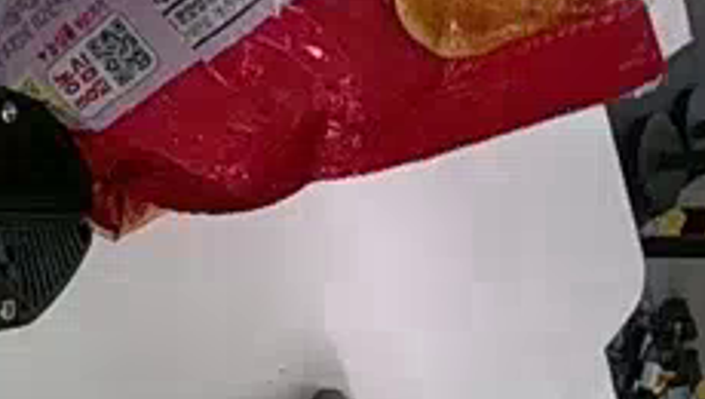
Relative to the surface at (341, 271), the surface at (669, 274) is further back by 2.00 m.
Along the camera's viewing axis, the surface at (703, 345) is 2.38 m out.
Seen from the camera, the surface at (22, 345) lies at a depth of 0.26 m.
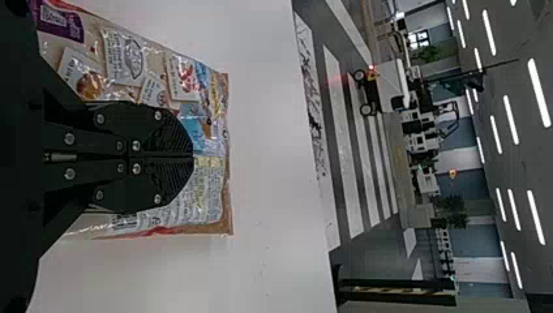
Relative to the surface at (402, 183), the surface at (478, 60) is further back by 2.63 m.
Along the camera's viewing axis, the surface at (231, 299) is 0.30 m out.
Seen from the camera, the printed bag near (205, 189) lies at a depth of 0.25 m.
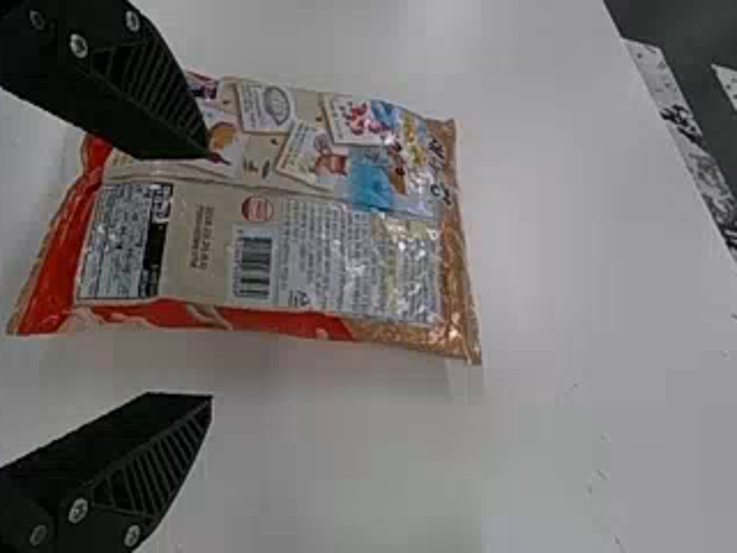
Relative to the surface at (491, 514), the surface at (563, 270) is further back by 0.10 m.
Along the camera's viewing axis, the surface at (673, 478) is 0.30 m out.
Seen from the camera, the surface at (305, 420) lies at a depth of 0.26 m.
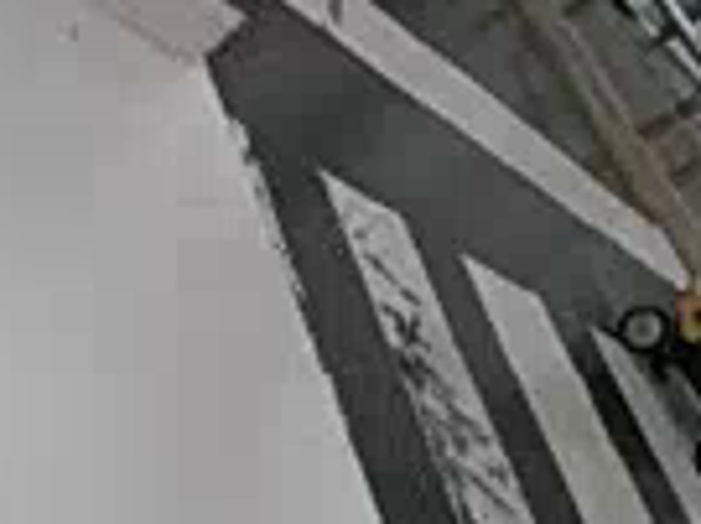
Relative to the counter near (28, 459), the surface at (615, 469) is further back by 3.22 m.
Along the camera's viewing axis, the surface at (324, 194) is 3.01 m out.
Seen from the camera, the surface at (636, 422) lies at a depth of 4.16 m.
